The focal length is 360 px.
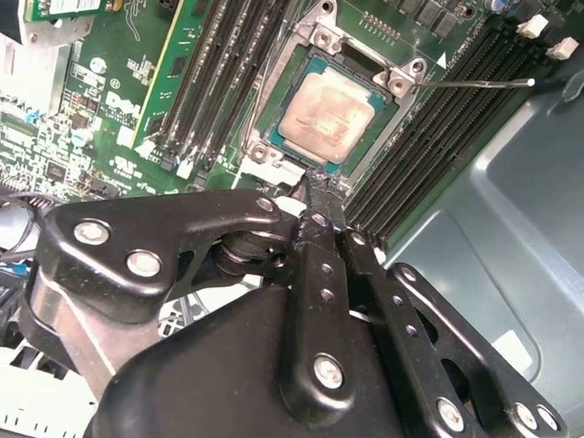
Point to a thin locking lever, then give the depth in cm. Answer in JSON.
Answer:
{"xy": [474, 84], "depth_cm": 14.5}

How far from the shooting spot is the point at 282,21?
0.582 feet

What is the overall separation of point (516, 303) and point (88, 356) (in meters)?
0.160

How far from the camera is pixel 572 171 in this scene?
160 millimetres

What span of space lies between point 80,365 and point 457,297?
17.2cm

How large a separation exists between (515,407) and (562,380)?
0.064 meters

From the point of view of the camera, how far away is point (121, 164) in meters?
0.225

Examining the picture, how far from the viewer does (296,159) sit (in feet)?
0.707

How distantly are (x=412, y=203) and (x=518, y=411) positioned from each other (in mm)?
160

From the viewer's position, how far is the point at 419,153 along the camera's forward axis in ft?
0.691

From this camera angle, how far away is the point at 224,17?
176mm

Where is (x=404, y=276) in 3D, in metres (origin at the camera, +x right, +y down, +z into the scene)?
(0.037, 0.019, 0.116)

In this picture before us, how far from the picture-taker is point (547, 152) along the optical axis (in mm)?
176

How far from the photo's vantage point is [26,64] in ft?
0.600

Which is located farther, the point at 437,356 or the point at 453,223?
the point at 453,223

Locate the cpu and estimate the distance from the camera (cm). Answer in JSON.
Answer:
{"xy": [328, 113], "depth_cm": 19.5}

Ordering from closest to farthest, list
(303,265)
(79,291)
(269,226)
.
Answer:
(79,291) → (303,265) → (269,226)

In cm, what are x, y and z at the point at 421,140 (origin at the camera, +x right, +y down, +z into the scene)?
(7.6, -4.5, 20.9)

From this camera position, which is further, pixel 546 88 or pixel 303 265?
pixel 546 88
